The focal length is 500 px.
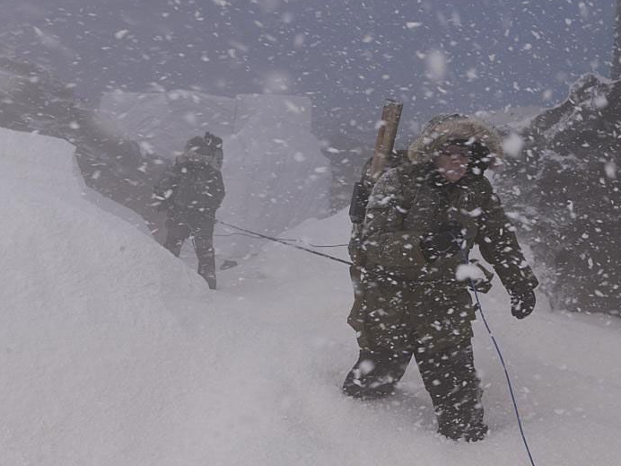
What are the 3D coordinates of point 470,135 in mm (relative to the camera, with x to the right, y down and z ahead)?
(703, -429, 2197)

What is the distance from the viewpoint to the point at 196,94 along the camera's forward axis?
2176 centimetres

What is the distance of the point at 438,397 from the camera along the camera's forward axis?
2388mm

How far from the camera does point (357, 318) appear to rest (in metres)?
2.54

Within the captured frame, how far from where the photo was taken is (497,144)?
227cm

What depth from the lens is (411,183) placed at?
7.57ft

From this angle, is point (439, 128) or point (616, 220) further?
point (616, 220)

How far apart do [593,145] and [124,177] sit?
11946 mm

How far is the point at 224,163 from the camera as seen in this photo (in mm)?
16153

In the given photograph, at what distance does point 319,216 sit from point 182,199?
11.1 m

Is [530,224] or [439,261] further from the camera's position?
[530,224]

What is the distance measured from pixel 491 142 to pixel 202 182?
14.7ft

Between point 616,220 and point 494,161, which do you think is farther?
point 616,220

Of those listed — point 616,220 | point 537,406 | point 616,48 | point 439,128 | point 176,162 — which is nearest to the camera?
point 439,128

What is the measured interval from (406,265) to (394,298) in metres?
0.29

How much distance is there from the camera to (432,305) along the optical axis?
2.36m

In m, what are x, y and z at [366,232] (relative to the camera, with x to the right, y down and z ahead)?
(0.26, 0.00, 2.32)

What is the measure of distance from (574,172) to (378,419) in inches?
164

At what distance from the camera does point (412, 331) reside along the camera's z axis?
8.05 feet

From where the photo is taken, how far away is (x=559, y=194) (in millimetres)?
5530

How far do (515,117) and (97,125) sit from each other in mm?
13586

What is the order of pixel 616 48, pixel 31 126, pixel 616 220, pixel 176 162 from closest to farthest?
pixel 616 220
pixel 176 162
pixel 616 48
pixel 31 126

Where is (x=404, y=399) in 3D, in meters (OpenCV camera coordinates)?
(0.51, 0.91, 2.75)
